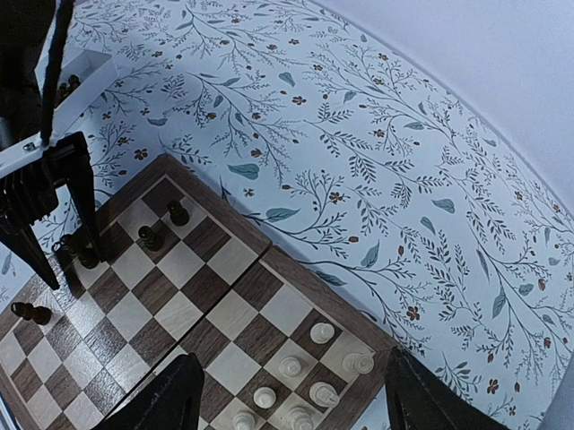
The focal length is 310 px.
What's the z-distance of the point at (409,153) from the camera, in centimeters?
34.6 cm
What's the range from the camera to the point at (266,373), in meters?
0.204 m
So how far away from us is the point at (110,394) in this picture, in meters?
0.180 m
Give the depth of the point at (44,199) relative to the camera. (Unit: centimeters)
11.6 cm
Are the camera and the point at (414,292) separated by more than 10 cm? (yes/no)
yes
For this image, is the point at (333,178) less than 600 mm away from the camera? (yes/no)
yes
